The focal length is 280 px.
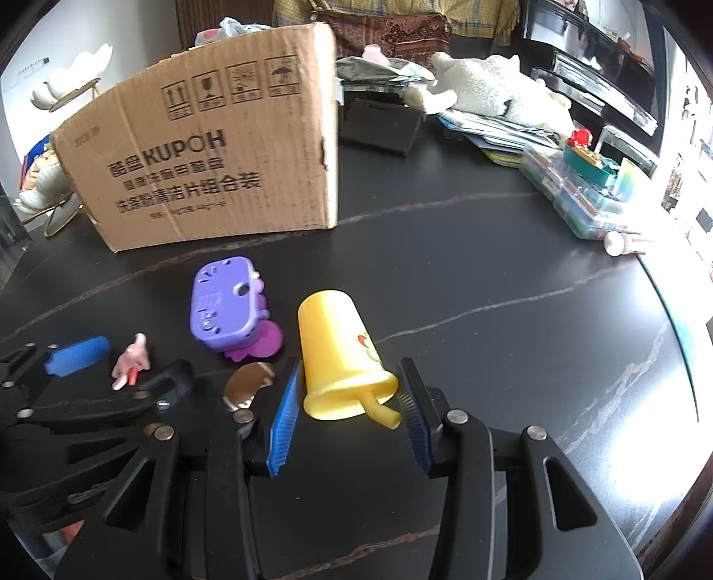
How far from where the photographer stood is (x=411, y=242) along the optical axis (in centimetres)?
20.4

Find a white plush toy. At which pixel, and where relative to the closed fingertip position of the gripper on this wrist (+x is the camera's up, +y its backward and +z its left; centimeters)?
[495,94], offset (33.4, -16.3, -22.1)

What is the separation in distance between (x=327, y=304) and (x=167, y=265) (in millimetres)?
165

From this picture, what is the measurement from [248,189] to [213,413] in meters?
0.145

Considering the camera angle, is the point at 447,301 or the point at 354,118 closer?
the point at 447,301

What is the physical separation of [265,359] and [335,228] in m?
0.116

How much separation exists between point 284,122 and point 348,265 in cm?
10.4

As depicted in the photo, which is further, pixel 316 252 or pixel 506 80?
pixel 506 80

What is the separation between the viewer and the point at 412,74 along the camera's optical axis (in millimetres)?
286

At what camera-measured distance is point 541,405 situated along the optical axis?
0.410ft

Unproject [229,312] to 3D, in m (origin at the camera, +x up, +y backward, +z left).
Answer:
(-0.012, -0.137, 0.064)

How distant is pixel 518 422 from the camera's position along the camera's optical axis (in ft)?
0.398

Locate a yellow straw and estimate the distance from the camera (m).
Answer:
[381, 413], 0.092 m

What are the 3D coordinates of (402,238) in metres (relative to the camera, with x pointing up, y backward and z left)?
(0.040, -0.206, -0.041)

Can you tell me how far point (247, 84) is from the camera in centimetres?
11.0

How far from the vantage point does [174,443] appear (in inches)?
2.29

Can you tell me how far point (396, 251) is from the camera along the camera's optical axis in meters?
0.199

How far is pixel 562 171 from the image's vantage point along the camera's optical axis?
22.5 centimetres

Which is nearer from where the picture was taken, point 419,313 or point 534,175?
point 419,313

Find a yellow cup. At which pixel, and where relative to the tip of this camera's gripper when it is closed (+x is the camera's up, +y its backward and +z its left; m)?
(339, 348), offset (0.014, 0.023, 0.005)
